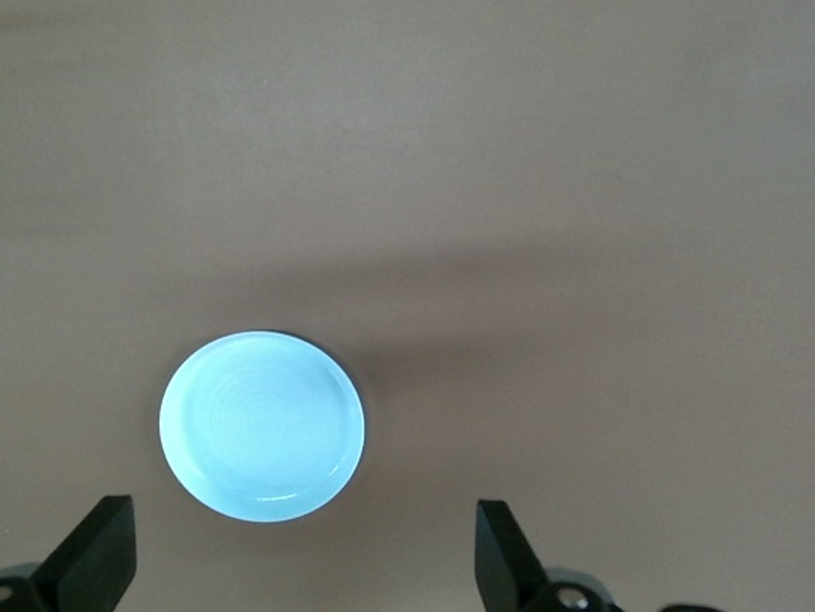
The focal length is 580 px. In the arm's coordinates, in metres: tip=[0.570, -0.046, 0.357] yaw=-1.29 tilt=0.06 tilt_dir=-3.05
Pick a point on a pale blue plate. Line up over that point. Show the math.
Pale blue plate: at (260, 414)
Where the gripper would land: (338, 298)
Gap right in the picture ≈ -0.073 m
Gap up in the picture ≈ -0.109 m
Picture right, in the arm's axes = (cos(yaw), sin(yaw)) = (cos(-1.29), sin(-1.29)) = (0.277, -0.961)
Picture up, in the arm's axes = (-sin(yaw), cos(yaw)) = (0.961, 0.277)
Move = gap right × picture right + gap up × picture up = -0.073 × (0.277, -0.961) + (-0.109) × (0.961, 0.277) = (-0.125, 0.040) m
New position = tip + move = (0.570, -0.046) + (-0.125, 0.040) = (0.445, -0.006) m
Length of the move = √((-0.125)² + 0.040²) = 0.131 m
Lined up before the move (within 0.02 m)? 0.131 ≥ 0.02, so no
